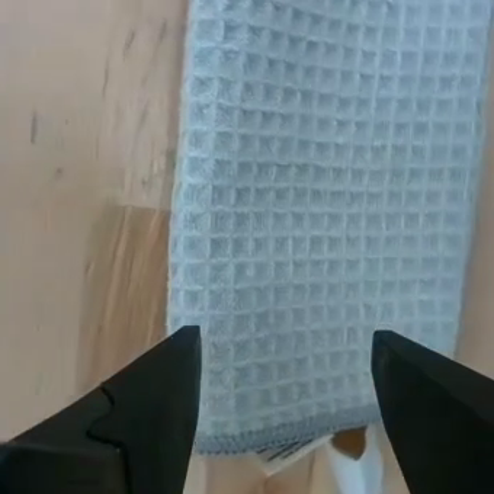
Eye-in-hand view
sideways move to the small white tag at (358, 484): 3 cm to the right
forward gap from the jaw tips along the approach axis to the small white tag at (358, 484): 4 cm
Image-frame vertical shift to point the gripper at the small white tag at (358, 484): down
